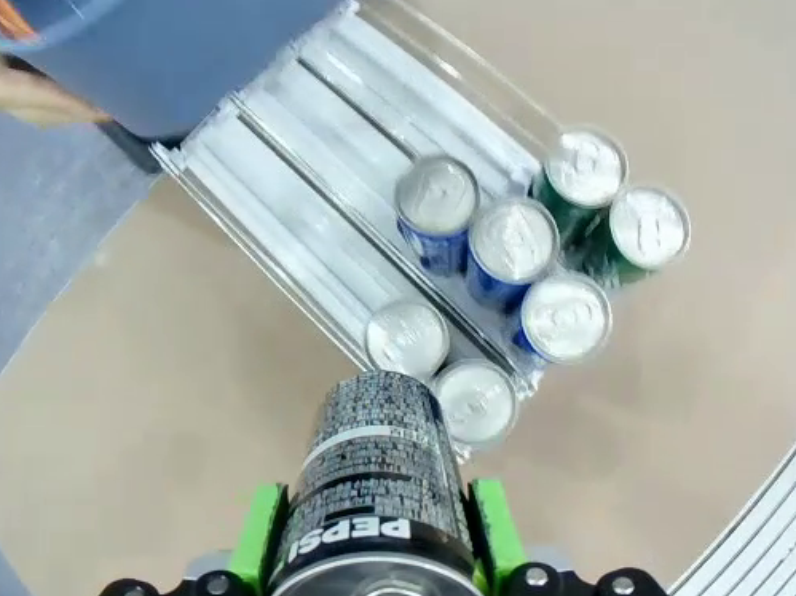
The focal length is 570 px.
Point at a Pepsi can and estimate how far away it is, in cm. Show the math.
Pixel: (514, 235)
Opposite edges: (470, 251), (555, 258)
Size in pixels = sqrt((555 - 470)^2 + (258 - 251)^2) = 85 px
Actual size: about 5.0 cm
Distance from the camera = focal length * actual size / size in pixels = 570 * 5.0 / 85 = 33.5 cm
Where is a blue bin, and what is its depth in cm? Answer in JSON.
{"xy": [152, 31], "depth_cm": 16.3}
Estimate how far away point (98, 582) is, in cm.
48.8
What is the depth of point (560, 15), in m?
0.474
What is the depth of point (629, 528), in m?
0.430
